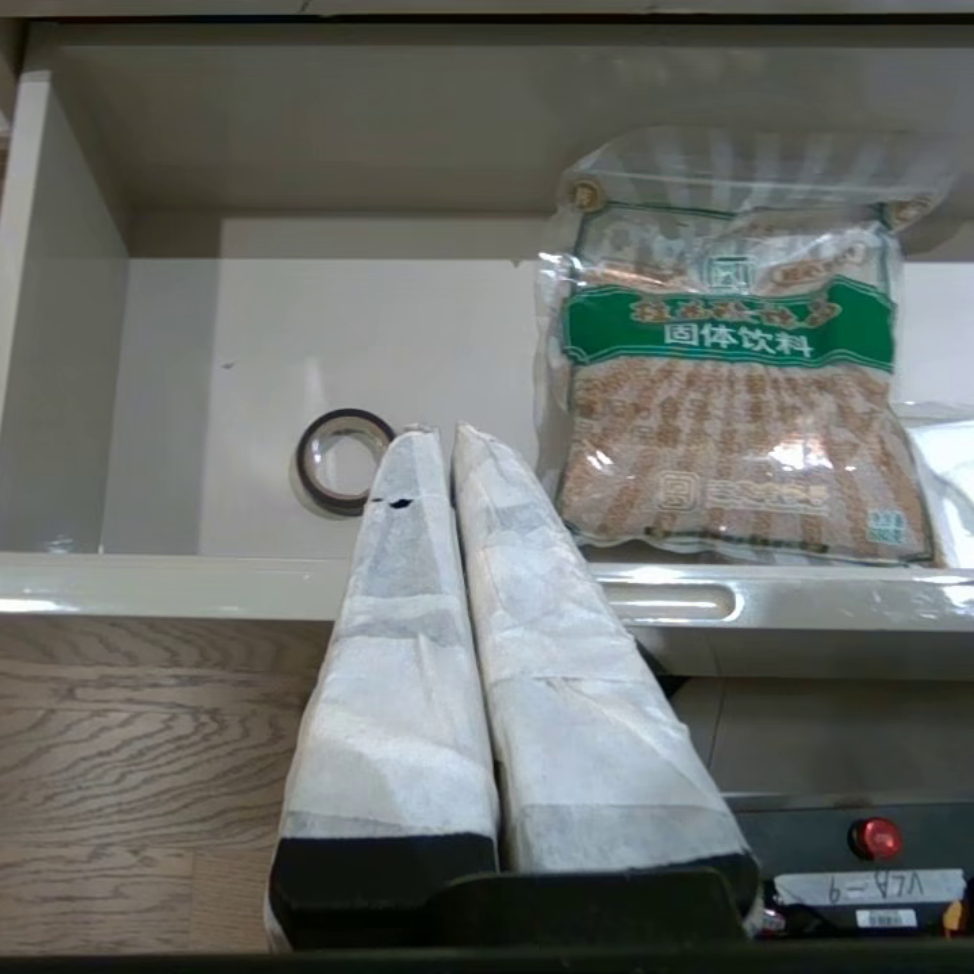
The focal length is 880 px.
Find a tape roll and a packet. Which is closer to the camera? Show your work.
Tape roll: at (342, 457), depth: about 56.4 cm
Packet: at (725, 380), depth: about 51.0 cm
Comparison: 51.0 < 56.4
Answer: packet
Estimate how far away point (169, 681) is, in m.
0.94
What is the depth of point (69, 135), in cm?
49.0
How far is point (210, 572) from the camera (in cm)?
32.8
